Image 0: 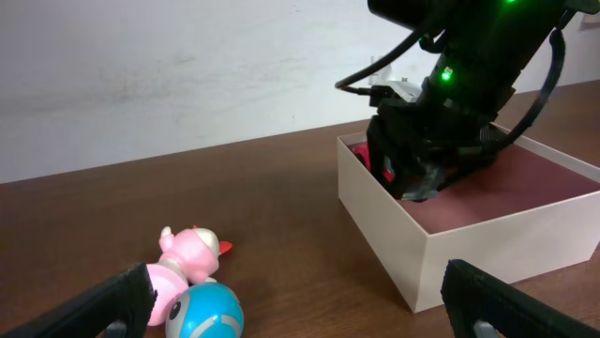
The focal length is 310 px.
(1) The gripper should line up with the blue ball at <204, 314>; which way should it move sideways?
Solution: left
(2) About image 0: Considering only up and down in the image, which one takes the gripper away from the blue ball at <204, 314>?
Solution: up
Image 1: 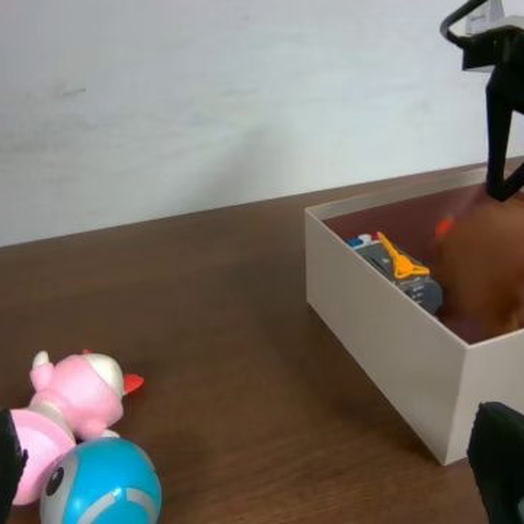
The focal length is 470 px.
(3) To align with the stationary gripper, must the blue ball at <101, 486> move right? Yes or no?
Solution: yes
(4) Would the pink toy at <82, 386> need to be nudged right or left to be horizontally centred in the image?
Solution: right
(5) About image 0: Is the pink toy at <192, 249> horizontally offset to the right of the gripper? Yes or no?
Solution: no
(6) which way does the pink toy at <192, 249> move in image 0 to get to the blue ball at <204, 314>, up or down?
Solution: down
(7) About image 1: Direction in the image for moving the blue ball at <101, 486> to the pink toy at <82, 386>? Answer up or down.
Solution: up
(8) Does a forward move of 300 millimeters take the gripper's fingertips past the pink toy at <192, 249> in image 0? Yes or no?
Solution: yes
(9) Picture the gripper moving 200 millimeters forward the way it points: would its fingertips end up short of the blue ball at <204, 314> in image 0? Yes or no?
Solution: no
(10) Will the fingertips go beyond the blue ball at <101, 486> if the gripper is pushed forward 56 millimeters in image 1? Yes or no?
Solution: no
